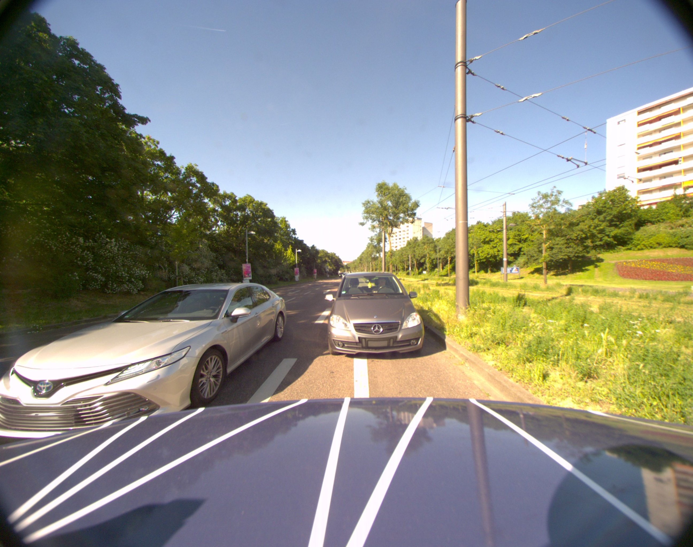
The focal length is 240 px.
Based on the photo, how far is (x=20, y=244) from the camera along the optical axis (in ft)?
37.7

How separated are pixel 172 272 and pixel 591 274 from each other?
48.7 meters

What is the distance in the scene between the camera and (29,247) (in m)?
11.7

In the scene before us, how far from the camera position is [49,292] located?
38.5 ft

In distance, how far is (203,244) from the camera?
24342mm

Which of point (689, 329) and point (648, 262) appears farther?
point (648, 262)

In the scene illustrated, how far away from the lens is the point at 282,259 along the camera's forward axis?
40258mm

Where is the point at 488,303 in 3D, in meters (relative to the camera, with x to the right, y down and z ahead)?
(5.93, 1.13, 10.28)

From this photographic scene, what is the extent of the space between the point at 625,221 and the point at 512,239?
1436 cm

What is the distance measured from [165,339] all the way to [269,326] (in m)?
2.13

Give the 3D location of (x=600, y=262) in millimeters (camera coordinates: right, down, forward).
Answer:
(36116, -1982, 34861)

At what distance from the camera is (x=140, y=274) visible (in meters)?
16.2

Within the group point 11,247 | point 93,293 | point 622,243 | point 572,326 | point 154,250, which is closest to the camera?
point 572,326

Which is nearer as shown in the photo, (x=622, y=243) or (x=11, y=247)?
(x=11, y=247)

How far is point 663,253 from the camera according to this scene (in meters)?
31.9

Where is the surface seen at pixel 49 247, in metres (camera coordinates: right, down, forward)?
(-15.03, -1.43, 12.26)

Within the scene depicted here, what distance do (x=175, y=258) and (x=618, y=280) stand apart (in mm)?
45420

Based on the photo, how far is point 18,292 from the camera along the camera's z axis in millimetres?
11117

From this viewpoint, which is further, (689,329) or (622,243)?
(622,243)

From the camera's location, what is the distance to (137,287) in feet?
48.7

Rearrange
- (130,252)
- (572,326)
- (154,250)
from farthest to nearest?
(154,250)
(130,252)
(572,326)

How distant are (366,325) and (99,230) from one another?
20.4 meters

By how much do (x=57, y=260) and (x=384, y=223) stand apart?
727 inches
